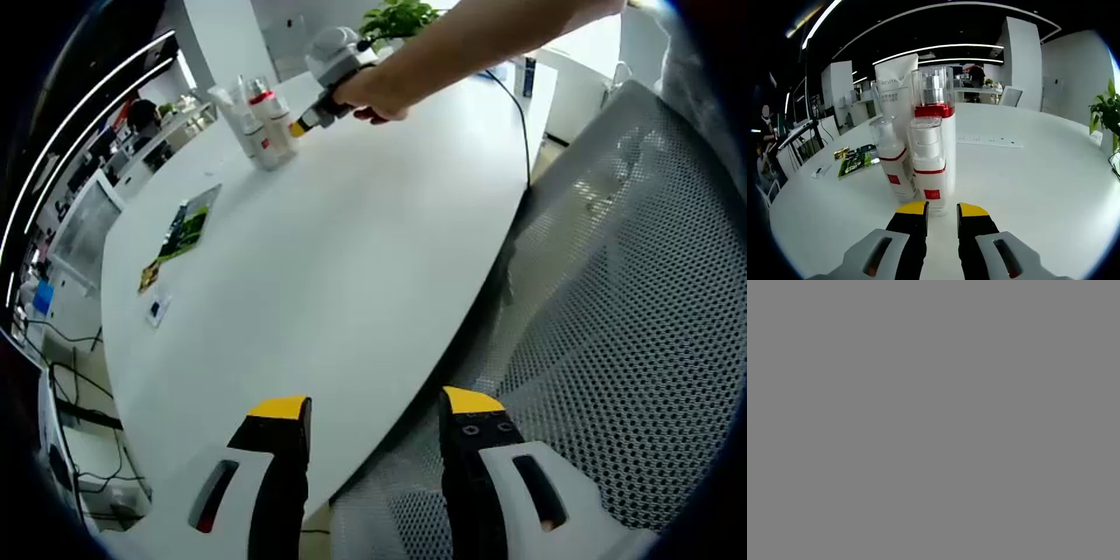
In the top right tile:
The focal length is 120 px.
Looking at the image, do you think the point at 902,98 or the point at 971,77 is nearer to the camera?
the point at 902,98

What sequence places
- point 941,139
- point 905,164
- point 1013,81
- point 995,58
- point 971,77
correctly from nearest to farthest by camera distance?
point 941,139 < point 905,164 < point 1013,81 < point 971,77 < point 995,58

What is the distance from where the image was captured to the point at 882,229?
0.402 feet

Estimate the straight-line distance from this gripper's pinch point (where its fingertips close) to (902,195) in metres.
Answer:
0.068

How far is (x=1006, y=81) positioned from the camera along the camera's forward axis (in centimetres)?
217.2

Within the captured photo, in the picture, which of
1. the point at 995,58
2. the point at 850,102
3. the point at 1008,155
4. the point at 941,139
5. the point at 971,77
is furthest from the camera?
the point at 995,58

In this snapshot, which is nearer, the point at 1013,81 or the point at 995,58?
the point at 1013,81

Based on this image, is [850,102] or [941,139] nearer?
[941,139]

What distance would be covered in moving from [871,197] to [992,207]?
19.0 cm

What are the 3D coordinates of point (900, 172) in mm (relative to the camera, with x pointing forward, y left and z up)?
(132, 46, -29)

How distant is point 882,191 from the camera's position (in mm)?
182

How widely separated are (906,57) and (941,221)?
198 millimetres

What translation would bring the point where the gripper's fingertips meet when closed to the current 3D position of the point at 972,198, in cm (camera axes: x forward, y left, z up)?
(3.7, -3.5, -2.2)

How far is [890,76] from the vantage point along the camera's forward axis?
11.4 cm

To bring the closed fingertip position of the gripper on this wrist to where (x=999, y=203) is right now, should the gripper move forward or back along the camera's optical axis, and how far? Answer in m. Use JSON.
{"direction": "forward", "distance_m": 0.023}

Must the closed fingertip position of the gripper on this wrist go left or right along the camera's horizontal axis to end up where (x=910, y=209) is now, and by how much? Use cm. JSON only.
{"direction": "left", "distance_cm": 3.5}

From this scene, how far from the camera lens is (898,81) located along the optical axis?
0.115 m

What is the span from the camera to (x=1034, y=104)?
195.7 cm

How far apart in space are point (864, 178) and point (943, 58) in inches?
227.68

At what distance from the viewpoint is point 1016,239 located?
46 mm

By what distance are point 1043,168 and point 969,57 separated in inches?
226.23

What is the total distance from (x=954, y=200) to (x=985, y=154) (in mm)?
141

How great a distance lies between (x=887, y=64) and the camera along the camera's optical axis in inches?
4.31

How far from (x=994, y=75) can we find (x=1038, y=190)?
5883 millimetres

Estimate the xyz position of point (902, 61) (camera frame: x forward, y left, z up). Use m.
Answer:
(0.107, 0.043, 0.093)

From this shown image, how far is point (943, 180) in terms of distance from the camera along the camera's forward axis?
113 mm

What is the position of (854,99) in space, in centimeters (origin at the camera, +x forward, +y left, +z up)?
(285.2, 265.8, 142.9)
